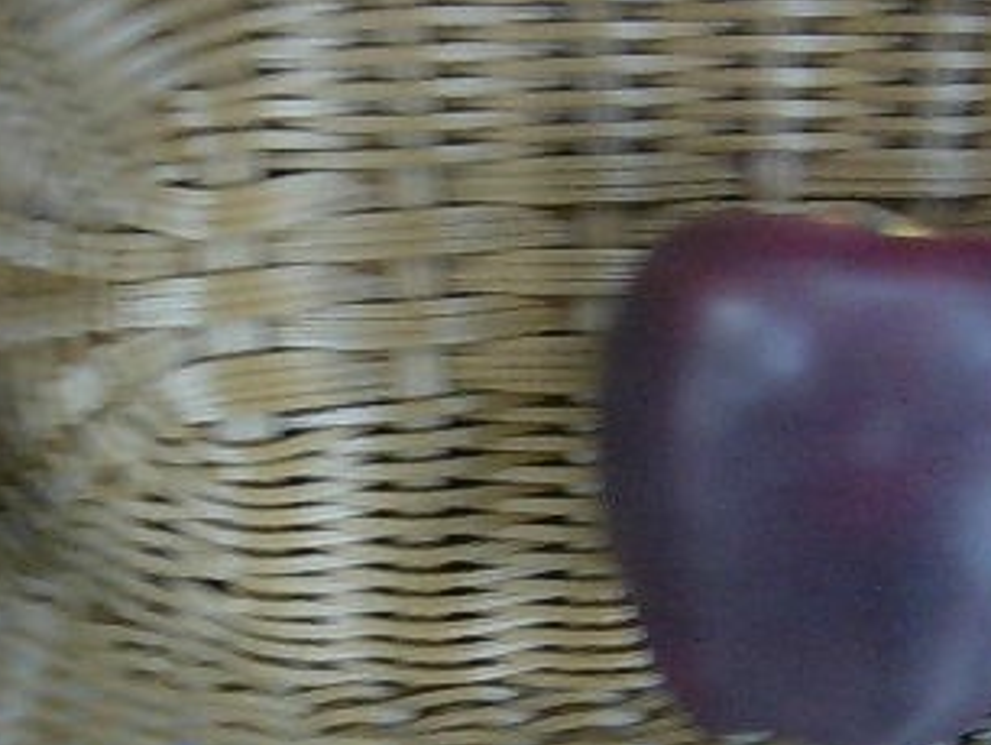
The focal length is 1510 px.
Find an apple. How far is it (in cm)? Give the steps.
Pixel: (863, 419)
Opposite edges: (824, 742), (879, 230)
Size in pixels = sqrt((879 - 824)**2 + (742 - 230)**2) = 515 px
Real size ~ 8.2 cm
Distance from the camera = focal length * real size / size in pixels = 1510 * 8.2 / 515 = 24.0 cm
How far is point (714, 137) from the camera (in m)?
0.270
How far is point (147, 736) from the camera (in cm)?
27.3
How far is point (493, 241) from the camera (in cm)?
27.0
